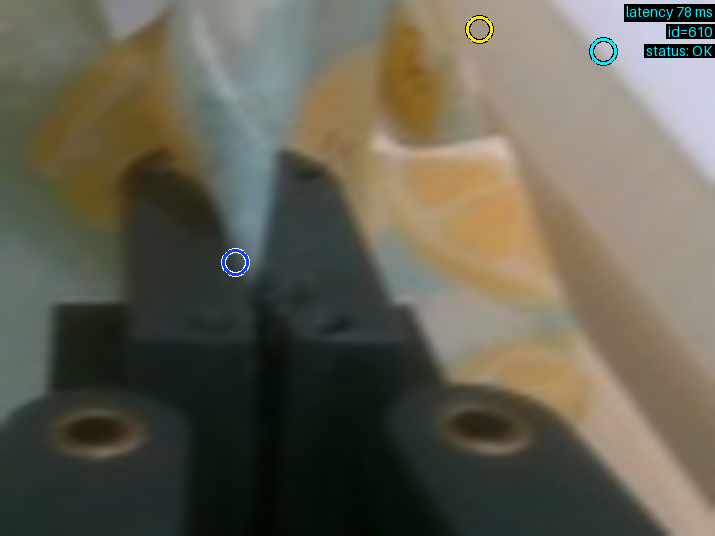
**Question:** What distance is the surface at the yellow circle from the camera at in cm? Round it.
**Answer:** 27 cm.

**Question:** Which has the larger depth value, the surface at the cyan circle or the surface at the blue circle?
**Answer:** The surface at the cyan circle.

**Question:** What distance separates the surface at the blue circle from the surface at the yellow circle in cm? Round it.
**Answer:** 19 cm.

